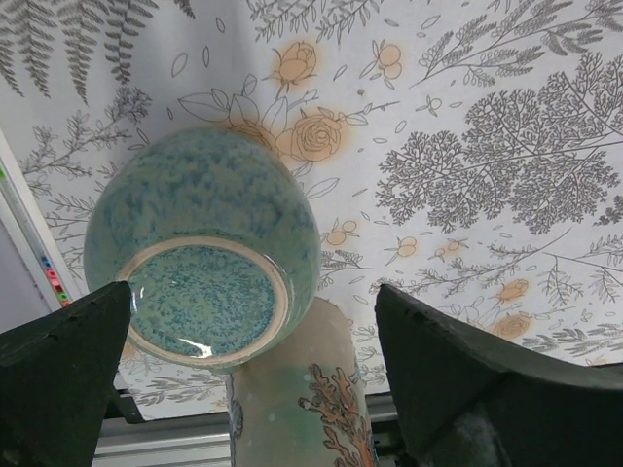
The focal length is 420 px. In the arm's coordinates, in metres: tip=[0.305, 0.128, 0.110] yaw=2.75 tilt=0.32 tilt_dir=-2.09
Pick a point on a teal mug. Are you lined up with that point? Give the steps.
Teal mug: pixel (203, 233)
Where the gripper would land: (249, 271)
Error right in the image ≈ -0.016 m
Error up in the image ≈ 0.017 m
Image right, in the arm's axes = (cos(yaw), sin(yaw)) = (cos(2.75), sin(2.75)) = (-0.924, 0.382)
Image up, in the arm's axes = (-sin(yaw), cos(yaw)) = (-0.382, -0.924)
Move = error right · image right + error up · image up = -0.016 · (-0.924, 0.382) + 0.017 · (-0.382, -0.924) = (0.008, -0.022) m
New position = tip + move = (0.305, 0.128) + (0.008, -0.022) = (0.313, 0.106) m
Distance to move = √(0.008² + (-0.022)²) = 0.023 m
Lined up (within 0.02 m)? 0.023 ≥ 0.02, so no
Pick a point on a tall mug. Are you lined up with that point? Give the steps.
Tall mug: pixel (298, 413)
Where the gripper would land: (249, 271)
Error right in the image ≈ 0.024 m
Error up in the image ≈ -0.096 m
Image right, in the arm's axes = (cos(yaw), sin(yaw)) = (cos(2.75), sin(2.75)) = (-0.924, 0.382)
Image up, in the arm's axes = (-sin(yaw), cos(yaw)) = (-0.382, -0.924)
Move = error right · image right + error up · image up = 0.024 · (-0.924, 0.382) + (-0.096) · (-0.382, -0.924) = (0.014, 0.098) m
New position = tip + move = (0.305, 0.128) + (0.014, 0.098) = (0.319, 0.226) m
Distance to move = √(0.014² + 0.098²) = 0.099 m
Lined up (within 0.02 m)? 0.099 ≥ 0.02, so no
